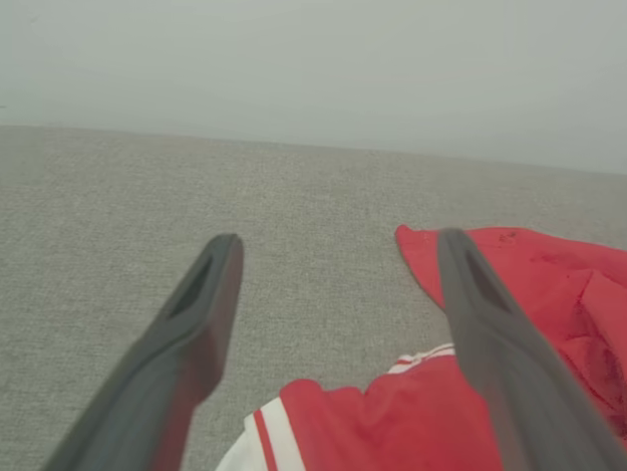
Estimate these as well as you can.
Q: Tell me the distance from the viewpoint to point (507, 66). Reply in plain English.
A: The camera is 57.5 cm from point (507, 66).
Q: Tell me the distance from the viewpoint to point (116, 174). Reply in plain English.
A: The camera is 39.5 cm from point (116, 174).
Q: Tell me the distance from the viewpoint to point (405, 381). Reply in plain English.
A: The camera is 22.1 cm from point (405, 381).
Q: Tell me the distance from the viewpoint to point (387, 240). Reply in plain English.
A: The camera is 33.6 cm from point (387, 240).
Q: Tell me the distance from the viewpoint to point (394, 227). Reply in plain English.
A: The camera is 34.8 cm from point (394, 227).
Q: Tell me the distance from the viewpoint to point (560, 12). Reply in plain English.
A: The camera is 53.3 cm from point (560, 12).
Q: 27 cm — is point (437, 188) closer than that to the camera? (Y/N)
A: N
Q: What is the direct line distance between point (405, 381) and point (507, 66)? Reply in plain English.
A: Somewhere around 49.0 cm.
